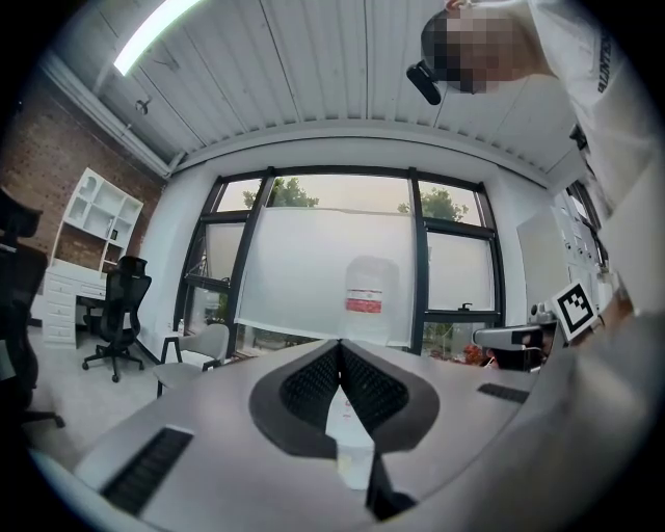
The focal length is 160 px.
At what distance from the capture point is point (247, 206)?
1.721m

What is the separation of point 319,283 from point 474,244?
1.574 m

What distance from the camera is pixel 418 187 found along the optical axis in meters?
1.407

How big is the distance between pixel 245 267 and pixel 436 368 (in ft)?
5.613

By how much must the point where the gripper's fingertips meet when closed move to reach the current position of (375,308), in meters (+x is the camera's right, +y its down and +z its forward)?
(0.157, 0.138, 0.549)

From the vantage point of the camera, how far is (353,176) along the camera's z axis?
1.648 m

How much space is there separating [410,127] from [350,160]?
2.387ft

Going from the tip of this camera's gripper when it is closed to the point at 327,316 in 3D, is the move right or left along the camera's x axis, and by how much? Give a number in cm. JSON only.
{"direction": "left", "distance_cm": 9.1}

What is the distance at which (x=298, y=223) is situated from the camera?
1.537m

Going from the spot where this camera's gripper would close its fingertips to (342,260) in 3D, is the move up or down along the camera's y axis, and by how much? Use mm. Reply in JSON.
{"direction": "up", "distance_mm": 90}

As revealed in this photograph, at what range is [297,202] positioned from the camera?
1633 millimetres

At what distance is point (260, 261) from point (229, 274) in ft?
1.525

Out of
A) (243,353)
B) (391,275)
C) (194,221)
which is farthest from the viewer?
(194,221)

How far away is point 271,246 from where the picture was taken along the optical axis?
1.508 metres

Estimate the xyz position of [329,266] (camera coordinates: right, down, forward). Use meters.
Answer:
(-0.069, 0.019, 1.392)

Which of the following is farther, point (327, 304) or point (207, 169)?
point (207, 169)

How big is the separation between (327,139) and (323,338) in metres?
1.905

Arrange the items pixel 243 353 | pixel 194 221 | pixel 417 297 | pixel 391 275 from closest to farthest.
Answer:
pixel 391 275, pixel 417 297, pixel 243 353, pixel 194 221

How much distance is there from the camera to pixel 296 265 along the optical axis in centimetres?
143.1

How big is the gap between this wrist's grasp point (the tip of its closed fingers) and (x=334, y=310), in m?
1.235

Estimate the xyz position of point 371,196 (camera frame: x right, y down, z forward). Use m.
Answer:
(0.353, -0.707, 1.547)

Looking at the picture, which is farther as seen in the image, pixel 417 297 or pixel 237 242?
pixel 237 242

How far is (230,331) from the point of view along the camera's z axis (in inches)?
49.94

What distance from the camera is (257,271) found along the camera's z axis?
146.2 cm

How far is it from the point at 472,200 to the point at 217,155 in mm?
3265

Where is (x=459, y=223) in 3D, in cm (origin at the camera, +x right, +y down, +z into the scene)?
(120.5, -40.0, 129.5)

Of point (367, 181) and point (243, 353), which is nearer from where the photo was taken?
point (243, 353)
